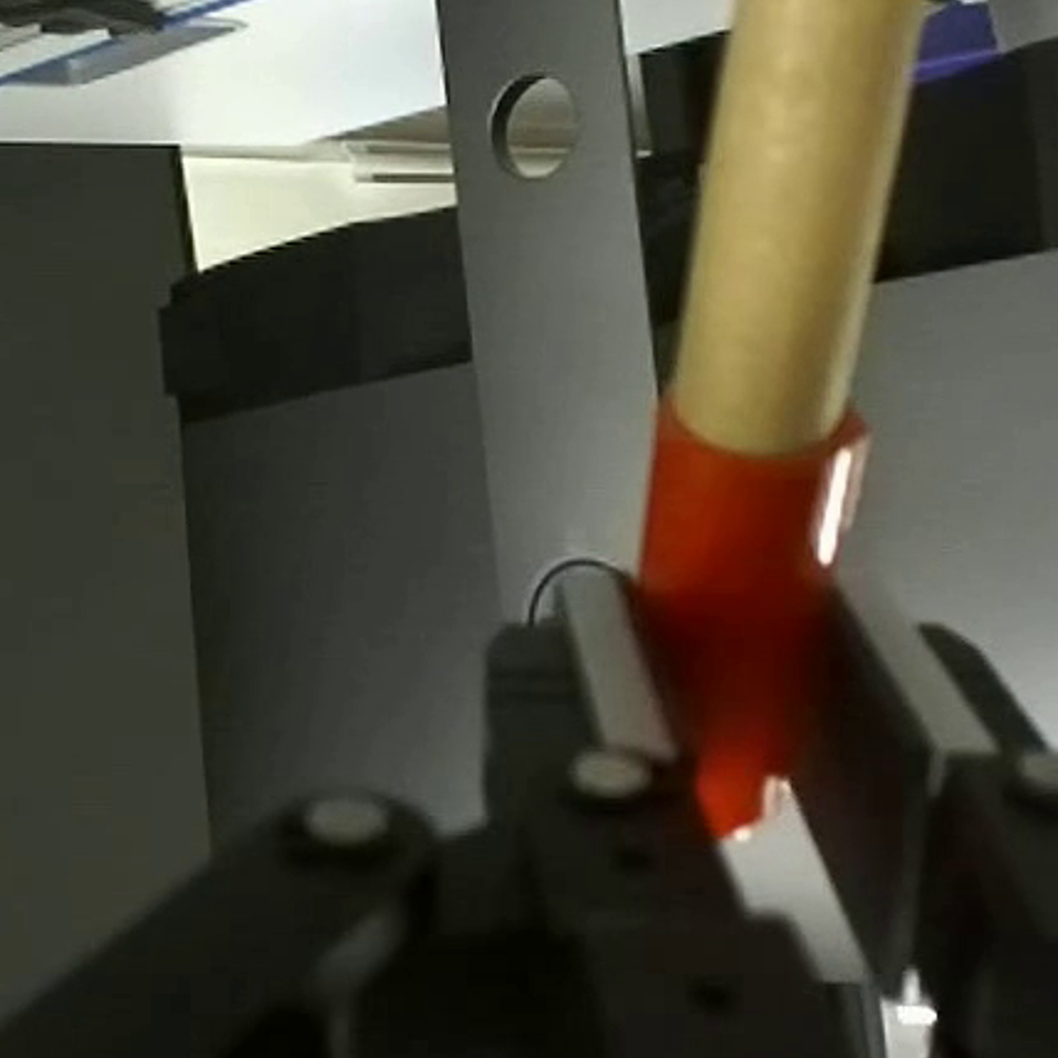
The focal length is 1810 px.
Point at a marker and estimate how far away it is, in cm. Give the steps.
Pixel: (760, 515)
Edge pixels: (709, 185), (884, 216)
Span in pixels = √((884 - 709)² + (216 - 185)²) = 178 px
Physical span ≈ 1.4 cm
Distance from the camera = focal length · physical span / span in pixels = 1810 · 1.4 / 178 = 14.2 cm
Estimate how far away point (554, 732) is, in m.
0.142
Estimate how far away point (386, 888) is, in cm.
11.2
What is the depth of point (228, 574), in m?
0.946
